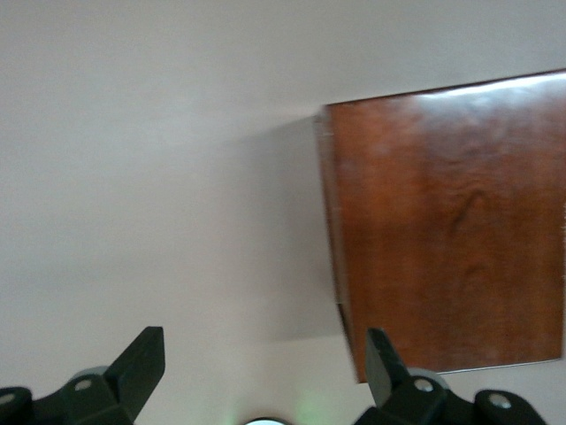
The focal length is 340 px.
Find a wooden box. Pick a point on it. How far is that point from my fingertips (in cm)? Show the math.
Where the fingertips would meet: at (264, 346), depth ≈ 16.4 cm
Wooden box: at (445, 179), depth ≈ 37.7 cm
Forward = object depth - fingertip depth = 37.7 - 16.4 = 21.3 cm
Right of the fingertips ≈ 18.7 cm
Down from the fingertips ≈ -10.3 cm
Distance = √(forward² + right² + down²) = √(21.3² + 18.7² + (-10.3)²) = 30.2 cm
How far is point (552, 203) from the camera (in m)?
0.379
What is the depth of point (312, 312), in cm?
65.1
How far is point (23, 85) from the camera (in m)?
0.572
